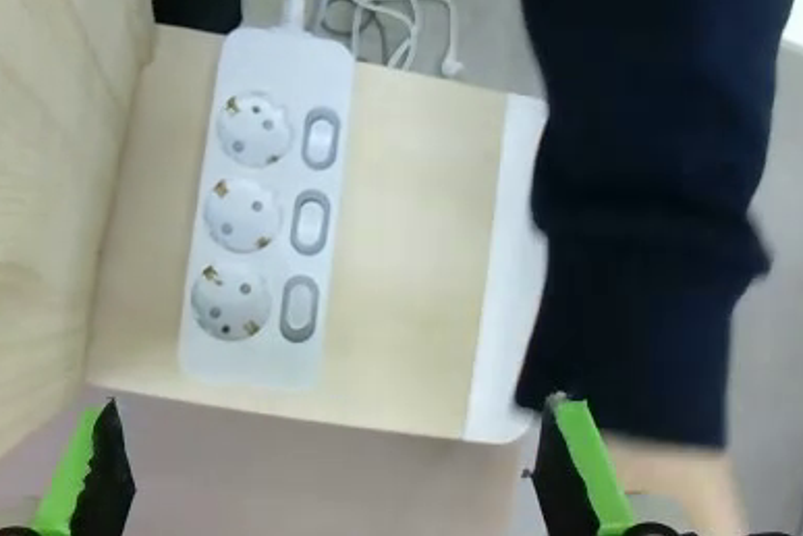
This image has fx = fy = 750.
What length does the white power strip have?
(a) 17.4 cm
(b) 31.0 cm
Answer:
a
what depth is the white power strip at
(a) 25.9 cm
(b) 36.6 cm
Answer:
b
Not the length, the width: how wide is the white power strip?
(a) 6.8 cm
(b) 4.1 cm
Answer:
a
